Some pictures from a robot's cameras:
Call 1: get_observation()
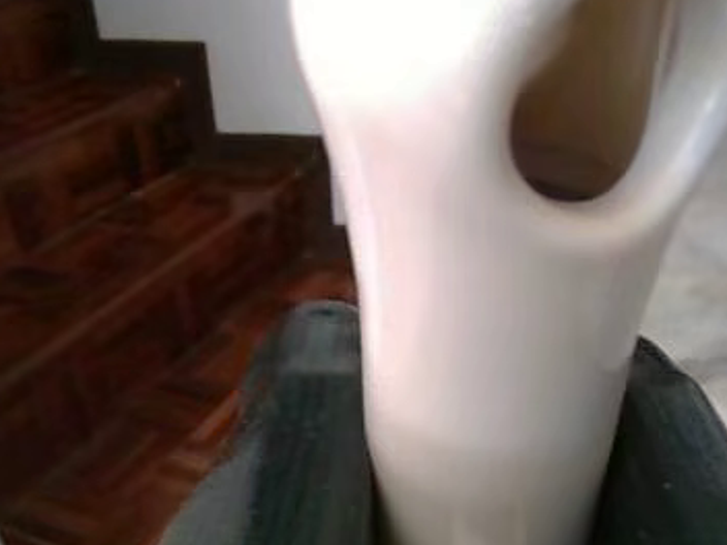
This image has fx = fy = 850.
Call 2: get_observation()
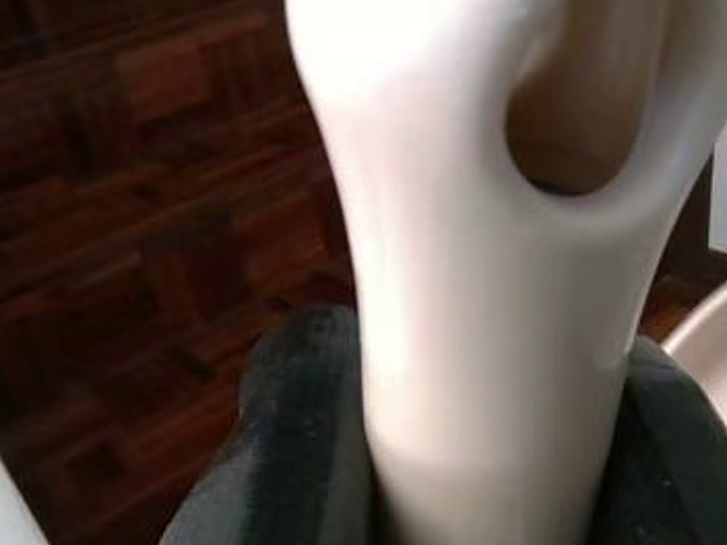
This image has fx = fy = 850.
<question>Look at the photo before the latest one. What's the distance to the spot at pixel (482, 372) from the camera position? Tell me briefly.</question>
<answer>It's 5.8 centimeters away.</answer>
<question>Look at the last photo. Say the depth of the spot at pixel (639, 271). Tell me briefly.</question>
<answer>6.1 centimeters or so.</answer>
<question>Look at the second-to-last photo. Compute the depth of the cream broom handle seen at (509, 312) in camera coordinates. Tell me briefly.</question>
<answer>Roughly 5.6 centimeters from the viewpoint.</answer>
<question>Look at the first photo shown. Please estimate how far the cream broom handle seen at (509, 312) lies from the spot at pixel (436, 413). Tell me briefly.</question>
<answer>roughly 1.0 centimeters</answer>
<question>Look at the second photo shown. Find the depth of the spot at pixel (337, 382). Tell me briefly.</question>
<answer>7.0 centimeters from the camera.</answer>
